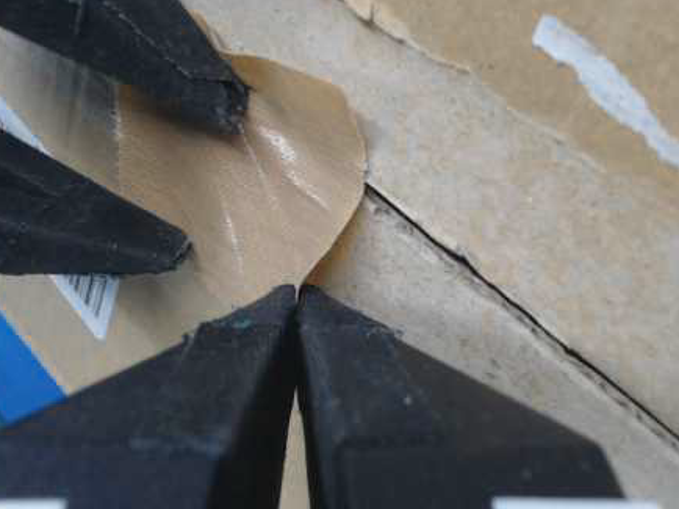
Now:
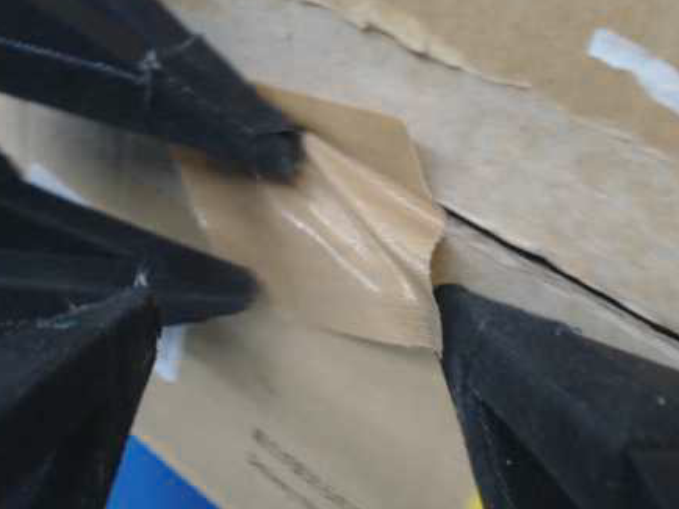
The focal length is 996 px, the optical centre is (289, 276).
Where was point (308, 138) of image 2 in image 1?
[250, 96]
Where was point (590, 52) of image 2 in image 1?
[534, 40]
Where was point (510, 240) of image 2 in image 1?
[435, 235]
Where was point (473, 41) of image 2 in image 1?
[419, 14]
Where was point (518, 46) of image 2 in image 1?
[463, 24]
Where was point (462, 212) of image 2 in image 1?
[390, 197]
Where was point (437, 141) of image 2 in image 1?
[374, 118]
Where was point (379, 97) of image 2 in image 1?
[323, 64]
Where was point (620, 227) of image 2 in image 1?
[543, 236]
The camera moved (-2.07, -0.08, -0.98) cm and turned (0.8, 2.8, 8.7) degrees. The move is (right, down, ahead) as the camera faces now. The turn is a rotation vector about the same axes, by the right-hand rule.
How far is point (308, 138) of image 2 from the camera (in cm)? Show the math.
In image 1: (250, 96)
Lens distortion: small
With the camera's turn undone = (250, 96) rotated by (-0.8, -2.8, -8.7) degrees = (176, 121)
Disparity in x = 176 - 308 = -132 px
Pixels from centre = 176 - 289 = -113 px
Depth = (focal length · move right - pixels from centre · move ahead) / disparity = (996 · (-2.07) - (-113) · (-0.98)) / (-132) = (-2061.72 - 110.74) / (-132) = -2172.46 / (-132) = 16.5 cm
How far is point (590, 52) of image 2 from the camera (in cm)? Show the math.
In image 1: (534, 40)
Lens distortion: small
With the camera's turn undone = (534, 40) rotated by (-0.8, -2.8, -8.7) degrees = (446, 27)
Disparity in x = 446 - 590 = -144 px
Pixels from centre = 446 - 289 = 157 px
Depth = (focal length · move right - pixels from centre · move ahead) / disparity = (996 · (-2.07) - 157 · (-0.98)) / (-144) = (-2061.72 - (-153.86)) / (-144) = -1907.86 / (-144) = 13.2 cm
